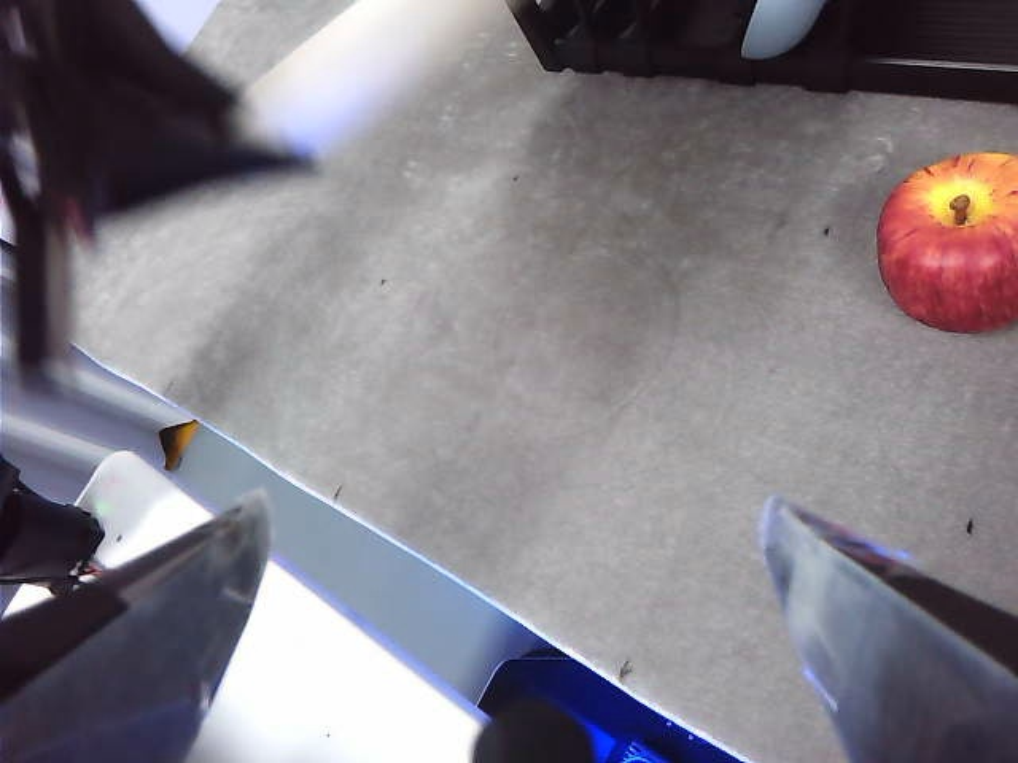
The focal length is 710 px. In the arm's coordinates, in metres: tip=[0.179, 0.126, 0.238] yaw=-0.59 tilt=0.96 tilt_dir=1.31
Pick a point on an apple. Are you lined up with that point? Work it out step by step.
Apple: at (948, 221)
Where the gripper would land if it went straight down: (737, 678)
Error right in the picture ≈ 0.120 m
Error up in the picture ≈ 0.161 m
Picture right, in the arm's axes = (cos(yaw), sin(yaw)) = (cos(-0.59), sin(-0.59)) = (0.831, -0.556)
Picture up, in the arm's axes = (-sin(yaw), cos(yaw)) = (0.556, 0.831)
Move = error right × picture right + error up × picture up = 0.120 × (0.831, -0.556) + 0.161 × (0.556, 0.831) = (0.189, 0.067) m
Target = tip + move = (0.179, 0.126) + (0.189, 0.067) = (0.368, 0.193) m
Length of the move = √(0.189² + 0.067²) = 0.201 m
Lined up (within 0.02 m)? 0.201 ≥ 0.02, so no
